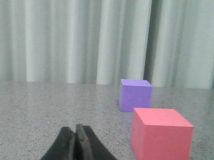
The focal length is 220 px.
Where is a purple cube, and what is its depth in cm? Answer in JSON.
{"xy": [136, 94], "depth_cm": 47.0}
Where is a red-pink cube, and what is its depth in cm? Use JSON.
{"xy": [160, 136], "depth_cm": 27.9}
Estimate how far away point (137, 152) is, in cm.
31.0
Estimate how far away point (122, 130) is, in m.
0.39
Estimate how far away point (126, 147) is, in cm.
33.6
